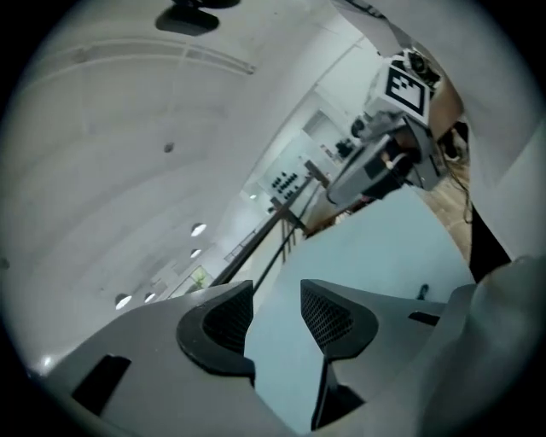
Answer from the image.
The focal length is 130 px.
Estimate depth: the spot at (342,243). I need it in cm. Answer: ~49.5 cm
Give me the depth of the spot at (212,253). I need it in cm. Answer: ~593.2 cm
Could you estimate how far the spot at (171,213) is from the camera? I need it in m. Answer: ~3.252 m
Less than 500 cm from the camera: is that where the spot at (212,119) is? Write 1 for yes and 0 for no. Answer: 1
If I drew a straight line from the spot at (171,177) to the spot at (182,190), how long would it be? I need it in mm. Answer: ~652 mm
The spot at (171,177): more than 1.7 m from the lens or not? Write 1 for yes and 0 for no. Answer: 1
